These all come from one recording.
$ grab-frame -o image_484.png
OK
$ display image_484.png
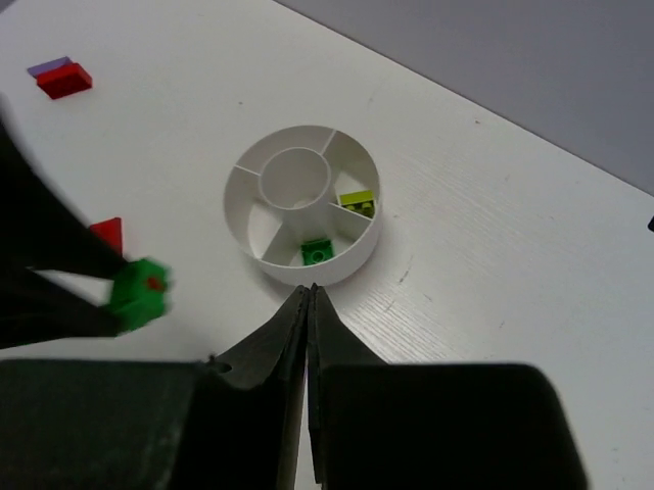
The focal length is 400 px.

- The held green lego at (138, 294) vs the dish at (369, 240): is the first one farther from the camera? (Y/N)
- N
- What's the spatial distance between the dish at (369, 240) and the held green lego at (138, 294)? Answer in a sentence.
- That's roughly 208 mm.
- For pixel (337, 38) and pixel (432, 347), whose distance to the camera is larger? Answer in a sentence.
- Pixel (337, 38) is deeper.
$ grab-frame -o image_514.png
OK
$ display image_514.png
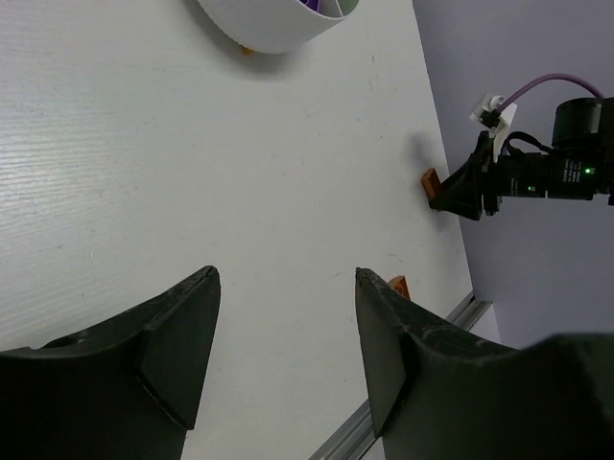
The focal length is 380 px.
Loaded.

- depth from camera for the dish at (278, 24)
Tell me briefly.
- 298 mm from the camera.
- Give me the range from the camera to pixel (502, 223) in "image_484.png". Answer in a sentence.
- It's about 428 mm away.
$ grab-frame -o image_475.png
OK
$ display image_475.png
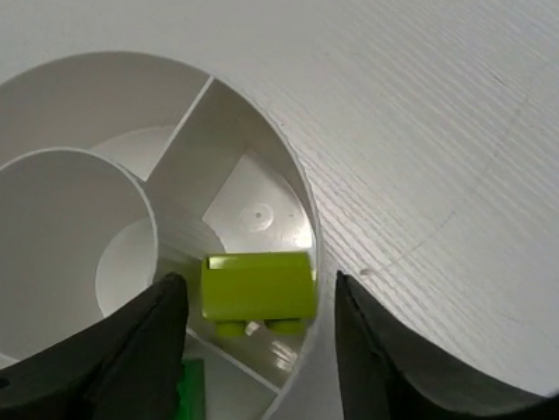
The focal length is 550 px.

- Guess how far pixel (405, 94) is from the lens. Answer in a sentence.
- It's about 272 mm away.
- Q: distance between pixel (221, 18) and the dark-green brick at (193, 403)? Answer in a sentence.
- My estimate is 195 mm.
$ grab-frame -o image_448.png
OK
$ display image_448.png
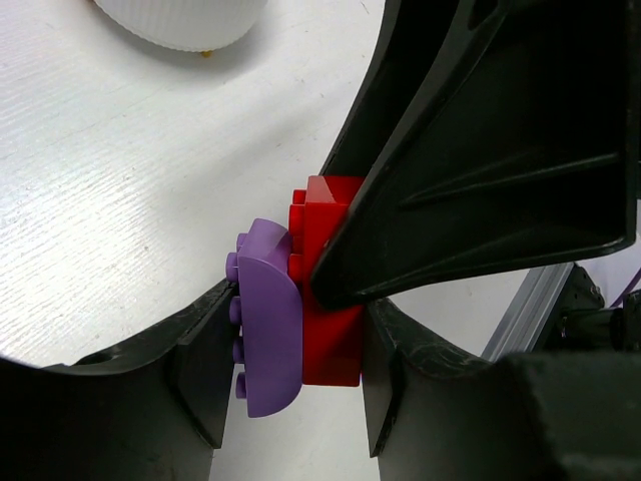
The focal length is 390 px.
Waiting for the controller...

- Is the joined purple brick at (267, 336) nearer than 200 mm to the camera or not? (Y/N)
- Y
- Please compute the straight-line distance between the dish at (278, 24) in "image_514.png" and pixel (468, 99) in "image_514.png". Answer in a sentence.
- The distance is about 477 mm.
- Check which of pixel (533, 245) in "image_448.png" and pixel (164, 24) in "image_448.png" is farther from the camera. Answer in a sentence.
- That's pixel (164, 24) in "image_448.png".
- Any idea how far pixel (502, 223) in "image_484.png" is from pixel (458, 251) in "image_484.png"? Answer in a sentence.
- It's about 56 mm.
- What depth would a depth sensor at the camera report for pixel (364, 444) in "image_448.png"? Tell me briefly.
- Roughly 329 mm from the viewpoint.
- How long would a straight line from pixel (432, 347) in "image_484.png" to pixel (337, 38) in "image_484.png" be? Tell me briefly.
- Straight line: 430 mm.
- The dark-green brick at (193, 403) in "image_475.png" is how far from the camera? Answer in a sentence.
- Its depth is about 209 mm.
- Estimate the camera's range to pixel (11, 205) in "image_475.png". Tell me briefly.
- Looks like 171 mm.
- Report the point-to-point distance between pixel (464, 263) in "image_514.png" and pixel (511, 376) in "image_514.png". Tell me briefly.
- Somewhere around 683 mm.
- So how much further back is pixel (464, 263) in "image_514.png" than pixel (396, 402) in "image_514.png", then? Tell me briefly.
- About 587 mm.
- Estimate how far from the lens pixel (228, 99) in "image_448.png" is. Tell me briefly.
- 330 mm, roughly.
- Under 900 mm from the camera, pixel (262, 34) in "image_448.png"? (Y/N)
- Y
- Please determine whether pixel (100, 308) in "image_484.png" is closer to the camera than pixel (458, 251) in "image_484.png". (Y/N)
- Y
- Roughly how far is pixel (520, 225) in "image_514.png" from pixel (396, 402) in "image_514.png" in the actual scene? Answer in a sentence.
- My estimate is 684 mm.
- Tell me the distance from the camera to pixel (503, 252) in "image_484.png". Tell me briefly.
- Approximately 416 mm.
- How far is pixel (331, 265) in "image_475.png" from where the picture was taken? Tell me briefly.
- Somewhere near 259 mm.
